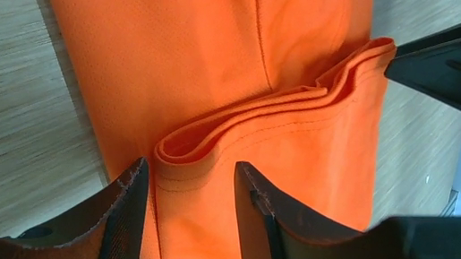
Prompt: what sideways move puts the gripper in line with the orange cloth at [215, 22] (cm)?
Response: 1.0 to the right

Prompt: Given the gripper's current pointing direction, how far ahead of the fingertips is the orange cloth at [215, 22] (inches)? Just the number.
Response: 2.4

